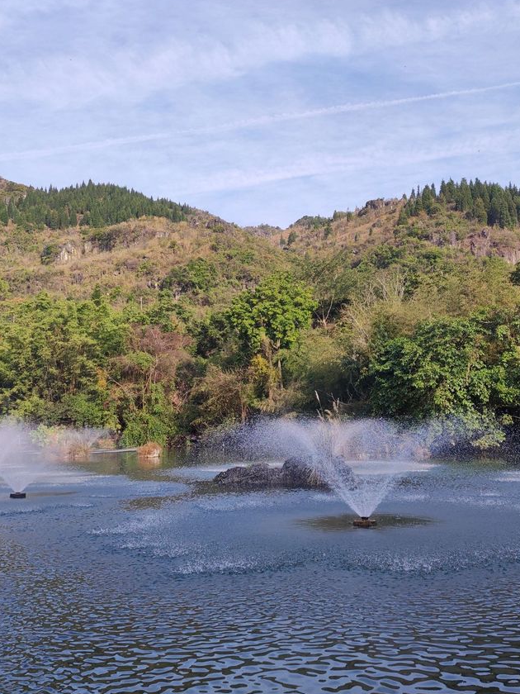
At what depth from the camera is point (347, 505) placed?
25.6 m

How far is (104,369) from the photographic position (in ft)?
231

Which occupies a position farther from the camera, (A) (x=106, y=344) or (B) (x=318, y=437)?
(A) (x=106, y=344)

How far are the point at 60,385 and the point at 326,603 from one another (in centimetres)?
6245

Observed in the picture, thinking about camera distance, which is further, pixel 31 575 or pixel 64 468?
pixel 64 468

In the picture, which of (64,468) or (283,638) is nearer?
(283,638)

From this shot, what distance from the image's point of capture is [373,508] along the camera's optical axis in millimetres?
23931

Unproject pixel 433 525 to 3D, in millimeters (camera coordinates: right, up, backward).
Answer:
(5603, -5737, -21208)

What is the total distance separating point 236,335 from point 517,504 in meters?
45.3

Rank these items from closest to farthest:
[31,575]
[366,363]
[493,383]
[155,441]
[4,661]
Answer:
1. [4,661]
2. [31,575]
3. [493,383]
4. [366,363]
5. [155,441]

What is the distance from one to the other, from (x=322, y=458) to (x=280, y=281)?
121 ft

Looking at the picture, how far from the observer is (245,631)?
11.9 meters

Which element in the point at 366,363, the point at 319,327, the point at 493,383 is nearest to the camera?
the point at 493,383

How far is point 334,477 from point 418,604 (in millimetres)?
17221

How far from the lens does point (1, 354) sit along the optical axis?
71884 mm

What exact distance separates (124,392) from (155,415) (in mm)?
4068

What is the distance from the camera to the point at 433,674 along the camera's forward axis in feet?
32.3

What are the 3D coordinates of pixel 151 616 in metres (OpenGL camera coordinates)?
(-2.13, -5.28, -12.91)

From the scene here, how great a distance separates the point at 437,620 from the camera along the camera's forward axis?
39.7 feet

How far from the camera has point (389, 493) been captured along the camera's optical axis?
28.3 m

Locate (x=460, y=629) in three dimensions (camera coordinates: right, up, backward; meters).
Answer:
(3.54, -4.99, -11.64)

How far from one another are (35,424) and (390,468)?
135 feet

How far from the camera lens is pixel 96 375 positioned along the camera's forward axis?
69.7 m
